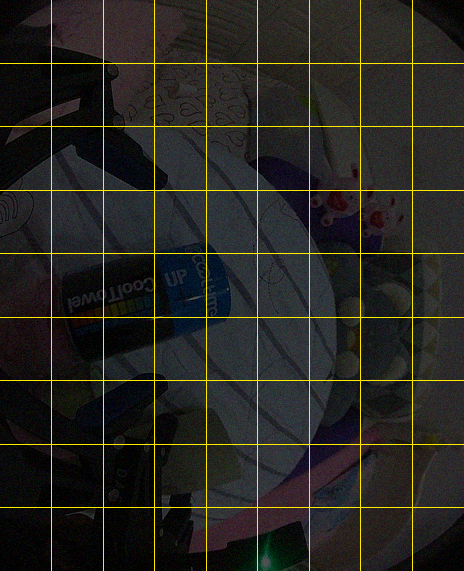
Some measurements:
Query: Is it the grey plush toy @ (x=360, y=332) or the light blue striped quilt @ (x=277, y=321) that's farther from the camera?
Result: the grey plush toy
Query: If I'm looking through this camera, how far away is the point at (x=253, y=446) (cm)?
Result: 21.6 cm
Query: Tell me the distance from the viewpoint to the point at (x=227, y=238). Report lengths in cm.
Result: 21.3 cm
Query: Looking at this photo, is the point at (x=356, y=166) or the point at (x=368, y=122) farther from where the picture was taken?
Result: the point at (x=368, y=122)
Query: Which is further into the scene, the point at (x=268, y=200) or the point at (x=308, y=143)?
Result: the point at (x=308, y=143)
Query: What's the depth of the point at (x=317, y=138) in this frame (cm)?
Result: 73.9 cm
